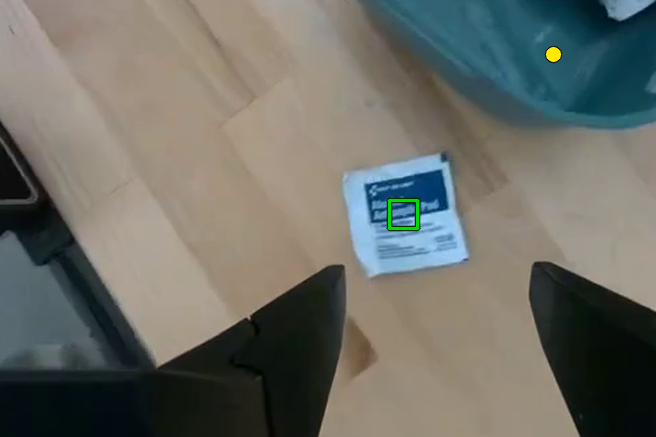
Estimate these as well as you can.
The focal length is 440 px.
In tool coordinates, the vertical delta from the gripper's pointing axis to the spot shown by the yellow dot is 5.1 cm up.
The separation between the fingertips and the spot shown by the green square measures 8.0 cm.
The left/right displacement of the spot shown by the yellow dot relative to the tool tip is 5.7 cm right.
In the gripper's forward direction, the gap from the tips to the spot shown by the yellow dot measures 10.1 cm.
